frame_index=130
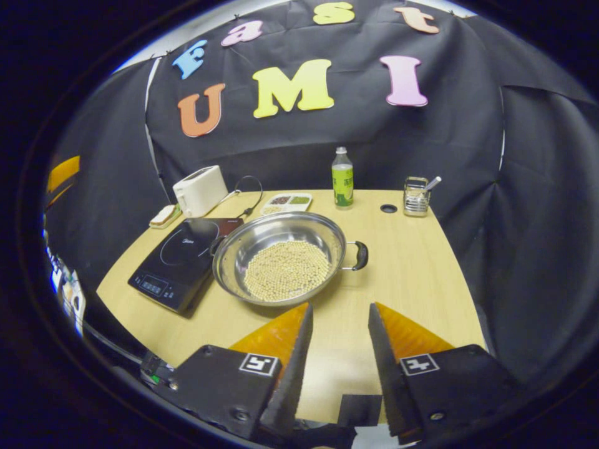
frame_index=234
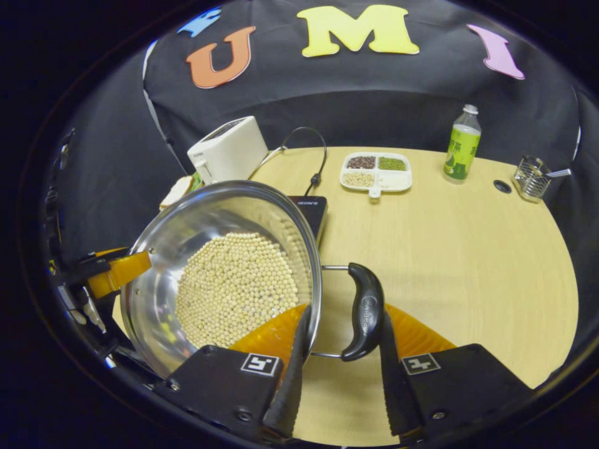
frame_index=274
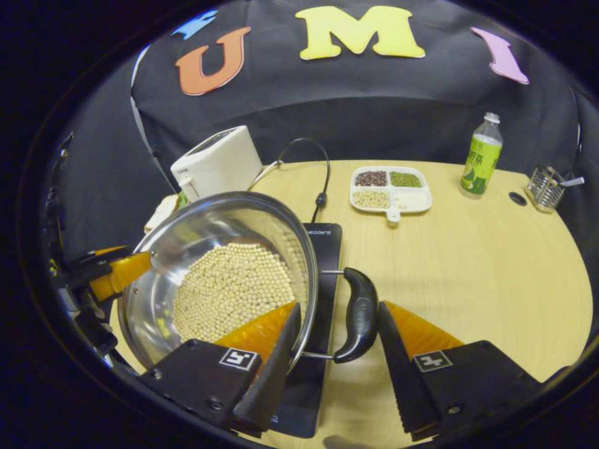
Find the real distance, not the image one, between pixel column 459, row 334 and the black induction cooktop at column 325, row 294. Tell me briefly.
Around 8 inches, point to point.
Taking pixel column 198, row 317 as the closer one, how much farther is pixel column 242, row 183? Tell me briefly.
10 inches behind.
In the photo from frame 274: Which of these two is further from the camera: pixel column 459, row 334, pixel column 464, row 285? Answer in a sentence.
That would be pixel column 464, row 285.
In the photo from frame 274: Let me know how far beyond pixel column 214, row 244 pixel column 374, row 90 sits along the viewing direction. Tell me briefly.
By about 5 inches.
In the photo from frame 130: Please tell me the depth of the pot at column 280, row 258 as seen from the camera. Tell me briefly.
Roughly 17 inches from the viewpoint.
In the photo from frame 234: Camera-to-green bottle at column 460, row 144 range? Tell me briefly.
Maybe 11 inches.
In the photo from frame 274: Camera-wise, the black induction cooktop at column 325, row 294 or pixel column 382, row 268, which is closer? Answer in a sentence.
The closer one is the black induction cooktop at column 325, row 294.
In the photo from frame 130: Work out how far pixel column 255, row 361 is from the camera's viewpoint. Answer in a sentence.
It's roughly 3 inches from the lens.
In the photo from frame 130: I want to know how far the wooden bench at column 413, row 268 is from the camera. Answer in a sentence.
I'd estimate 14 inches.
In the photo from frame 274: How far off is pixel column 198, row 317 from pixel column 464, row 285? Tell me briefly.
approx 14 inches
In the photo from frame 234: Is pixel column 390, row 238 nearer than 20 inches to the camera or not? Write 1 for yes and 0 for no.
1
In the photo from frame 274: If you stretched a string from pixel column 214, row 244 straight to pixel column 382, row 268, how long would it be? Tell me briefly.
About 10 inches apart.
